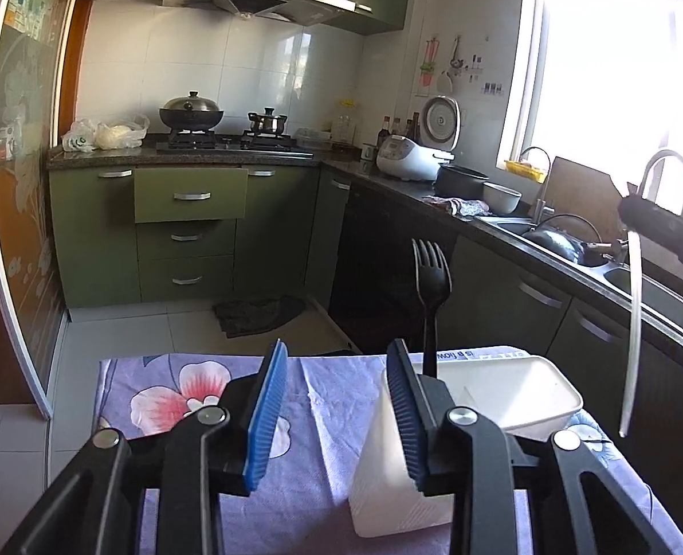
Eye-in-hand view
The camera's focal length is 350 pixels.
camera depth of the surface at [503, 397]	8.1in
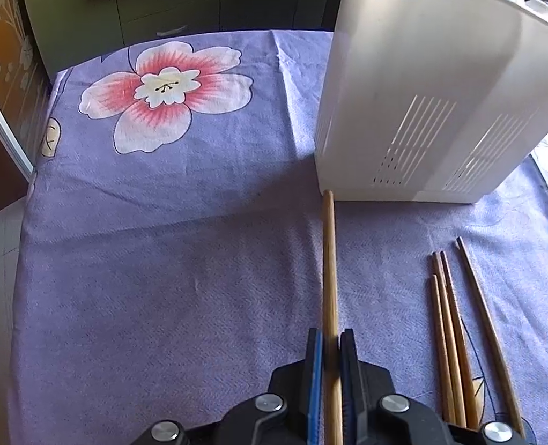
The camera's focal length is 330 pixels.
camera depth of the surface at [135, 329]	6.6in
